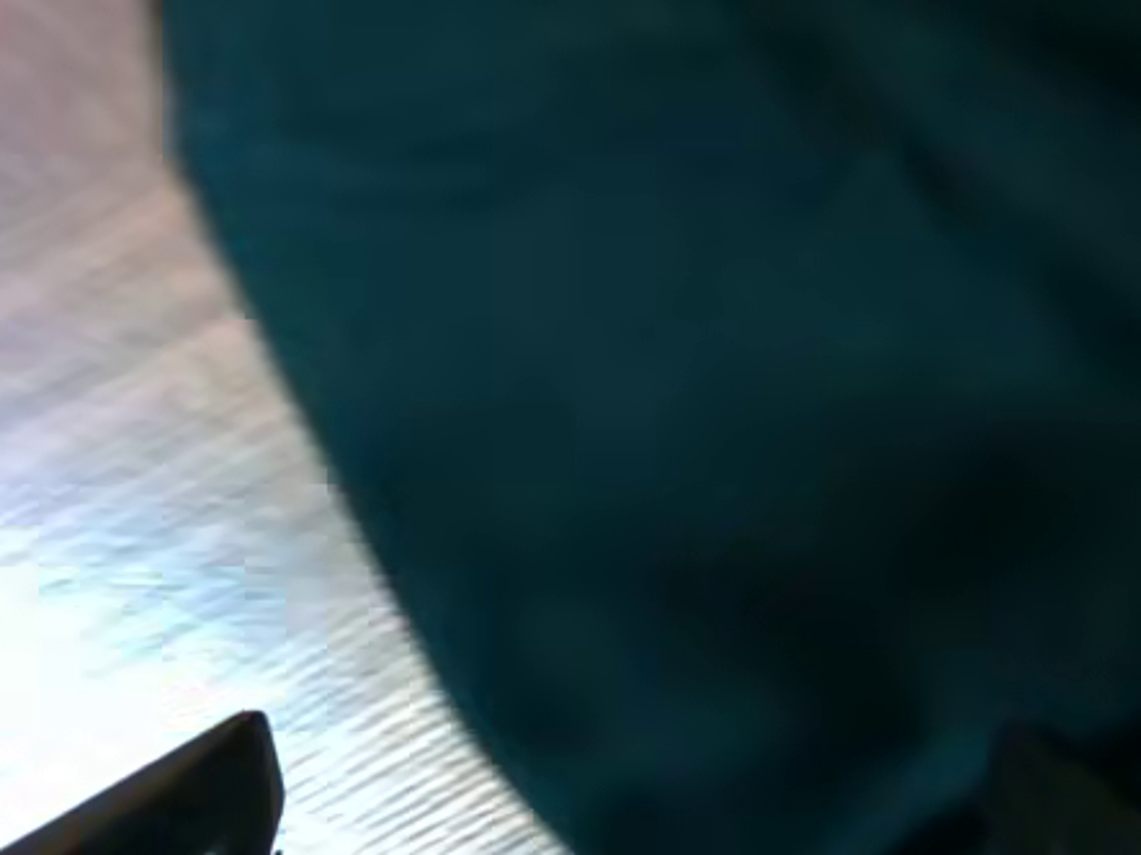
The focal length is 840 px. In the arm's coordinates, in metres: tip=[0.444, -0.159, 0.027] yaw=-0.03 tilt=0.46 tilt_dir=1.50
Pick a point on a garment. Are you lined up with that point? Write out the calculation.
Garment: pixel (871, 336)
Spot straight below the gripper: (644, 680)
Gap right in the image: about 0.035 m
Gap up in the image: about 0.054 m
Image right, in the arm's axes = (cos(yaw), sin(yaw)) = (cos(-0.03), sin(-0.03)) = (1.000, -0.030)
Image up, in the arm's axes = (-sin(yaw), cos(yaw)) = (0.030, 1.000)
Move = gap right * image right + gap up * image up = 0.035 * (1.000, -0.030) + 0.054 * (0.030, 1.000) = (0.037, 0.053) m
New position = tip + move = (0.444, -0.159) + (0.037, 0.053) = (0.481, -0.106) m
Distance to move = sqrt(0.037^2 + 0.053^2) = 0.065 m
Lined up (within 0.02 m)? 0.065 >= 0.02, so no
